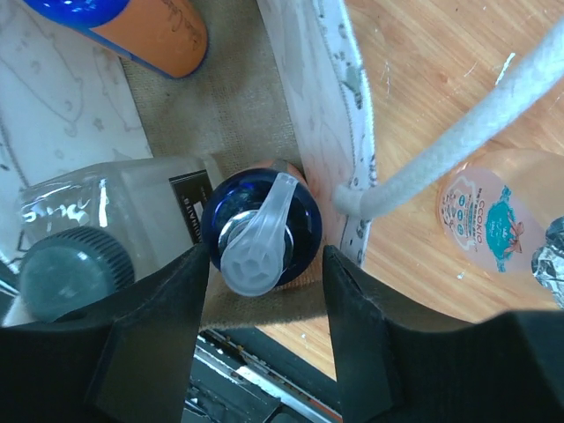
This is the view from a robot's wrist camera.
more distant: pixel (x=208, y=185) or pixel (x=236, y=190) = pixel (x=208, y=185)
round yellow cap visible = false
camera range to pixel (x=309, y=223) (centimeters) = 14.8
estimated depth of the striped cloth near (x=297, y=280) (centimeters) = not in frame
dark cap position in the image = (x=65, y=277)
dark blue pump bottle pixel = (x=259, y=225)
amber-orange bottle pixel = (x=144, y=31)
